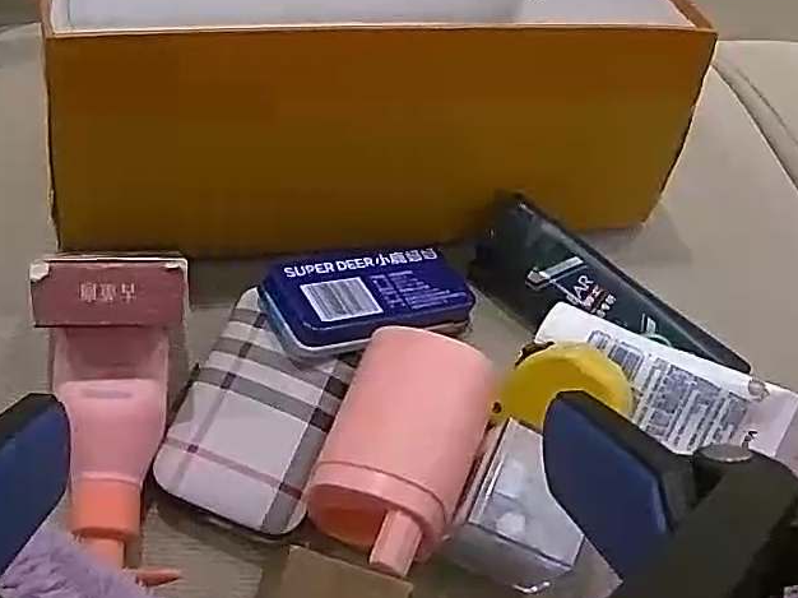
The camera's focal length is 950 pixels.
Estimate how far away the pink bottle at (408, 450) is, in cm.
30.4
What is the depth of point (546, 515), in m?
0.28
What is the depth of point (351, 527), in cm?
27.8
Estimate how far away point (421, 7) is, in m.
0.55
